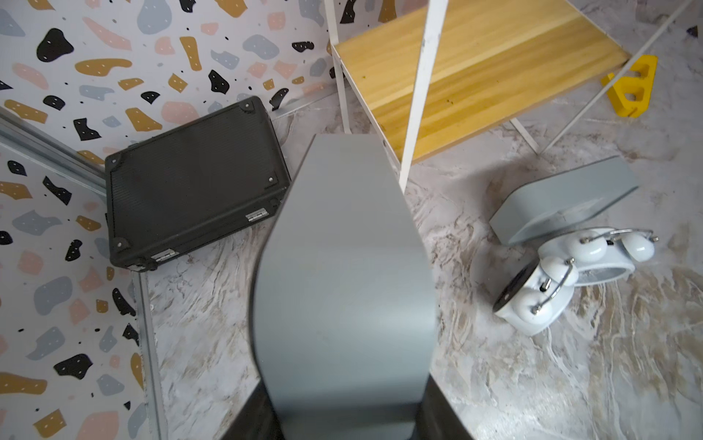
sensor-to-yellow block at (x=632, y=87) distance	43.6 centimeters
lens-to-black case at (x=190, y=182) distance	40.4 centimeters
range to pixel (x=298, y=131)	49.7 centimeters
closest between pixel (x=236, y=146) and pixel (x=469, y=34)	pixel (x=469, y=34)
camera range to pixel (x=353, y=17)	45.4 centimeters
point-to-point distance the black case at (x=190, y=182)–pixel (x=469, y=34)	45.2 centimeters
